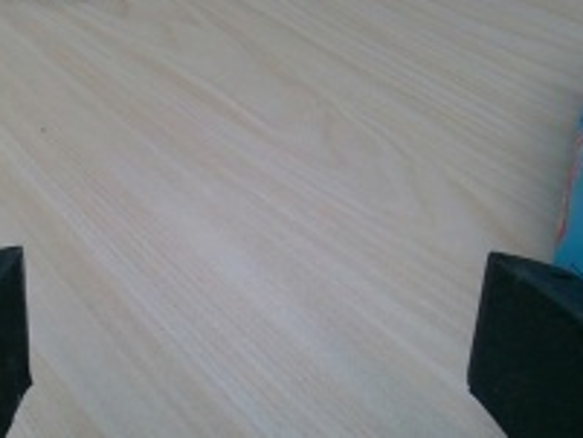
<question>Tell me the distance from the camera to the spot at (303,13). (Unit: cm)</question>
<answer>It's about 31.8 cm away.</answer>
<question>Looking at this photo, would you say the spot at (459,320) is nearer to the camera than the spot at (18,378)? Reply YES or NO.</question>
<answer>NO</answer>
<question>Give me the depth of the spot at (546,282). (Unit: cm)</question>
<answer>About 9.2 cm from the camera.</answer>
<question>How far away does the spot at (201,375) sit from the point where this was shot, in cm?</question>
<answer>The spot at (201,375) sits about 17.0 cm away.</answer>
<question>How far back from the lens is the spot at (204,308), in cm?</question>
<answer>Roughly 18.6 cm.</answer>
